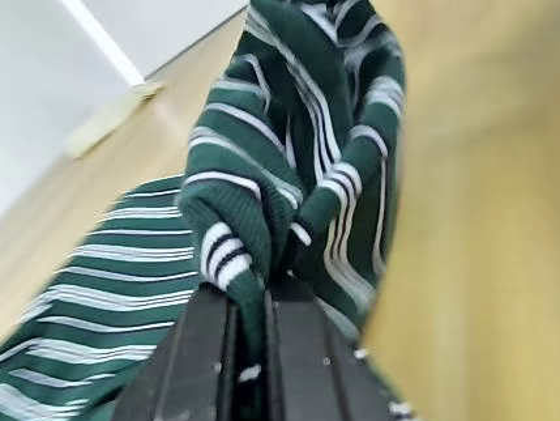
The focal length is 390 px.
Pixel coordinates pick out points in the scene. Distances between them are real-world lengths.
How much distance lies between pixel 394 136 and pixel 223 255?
0.260ft

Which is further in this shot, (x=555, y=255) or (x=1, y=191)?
(x=1, y=191)

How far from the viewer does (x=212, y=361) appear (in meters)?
0.06

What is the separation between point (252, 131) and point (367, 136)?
0.119ft

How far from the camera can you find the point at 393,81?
142mm

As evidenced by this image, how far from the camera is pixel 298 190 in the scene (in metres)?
0.11

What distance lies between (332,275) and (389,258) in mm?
63

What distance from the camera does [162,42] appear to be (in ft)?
3.05

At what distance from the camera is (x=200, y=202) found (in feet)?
0.29

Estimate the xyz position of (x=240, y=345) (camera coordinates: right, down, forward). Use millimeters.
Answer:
(-7, 26, 73)

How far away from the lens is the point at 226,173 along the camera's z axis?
0.316 feet

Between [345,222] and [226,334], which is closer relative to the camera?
[226,334]

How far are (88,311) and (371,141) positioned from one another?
0.21 metres

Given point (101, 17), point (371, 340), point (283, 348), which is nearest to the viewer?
point (283, 348)

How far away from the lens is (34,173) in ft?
2.42

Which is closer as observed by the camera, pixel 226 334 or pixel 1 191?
pixel 226 334

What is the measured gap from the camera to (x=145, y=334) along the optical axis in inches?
8.10

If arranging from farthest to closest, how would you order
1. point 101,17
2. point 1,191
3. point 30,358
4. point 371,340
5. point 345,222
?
point 101,17 > point 1,191 > point 30,358 > point 371,340 > point 345,222

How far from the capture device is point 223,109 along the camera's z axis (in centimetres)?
12.1

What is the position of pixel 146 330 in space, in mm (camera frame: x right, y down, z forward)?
(-73, 66, 208)

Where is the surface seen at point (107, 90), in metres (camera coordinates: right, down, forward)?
(-0.399, -0.276, 0.902)

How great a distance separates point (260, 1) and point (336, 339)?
0.11 m

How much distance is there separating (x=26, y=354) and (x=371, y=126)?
0.25 meters
